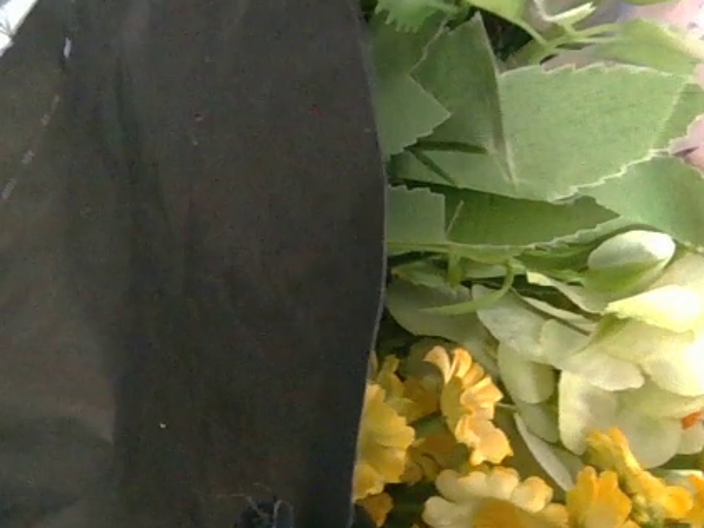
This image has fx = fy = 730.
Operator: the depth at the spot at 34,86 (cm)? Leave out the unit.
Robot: 16
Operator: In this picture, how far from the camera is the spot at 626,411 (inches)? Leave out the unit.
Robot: 5
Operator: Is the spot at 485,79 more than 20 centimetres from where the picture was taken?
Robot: No
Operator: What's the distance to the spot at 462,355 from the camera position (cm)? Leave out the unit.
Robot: 12
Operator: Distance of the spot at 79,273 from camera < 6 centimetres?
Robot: No
